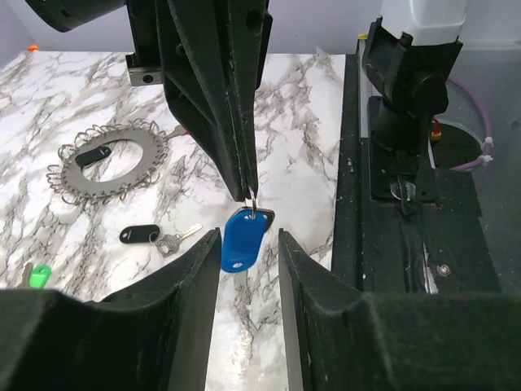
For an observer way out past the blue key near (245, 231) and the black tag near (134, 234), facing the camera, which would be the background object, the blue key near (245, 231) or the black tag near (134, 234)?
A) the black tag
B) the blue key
B
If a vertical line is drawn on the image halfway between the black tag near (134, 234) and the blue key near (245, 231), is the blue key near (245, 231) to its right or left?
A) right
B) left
A
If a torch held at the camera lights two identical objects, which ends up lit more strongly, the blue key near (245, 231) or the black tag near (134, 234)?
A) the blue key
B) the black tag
A
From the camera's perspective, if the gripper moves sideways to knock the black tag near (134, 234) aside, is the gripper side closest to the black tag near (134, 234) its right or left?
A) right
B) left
B
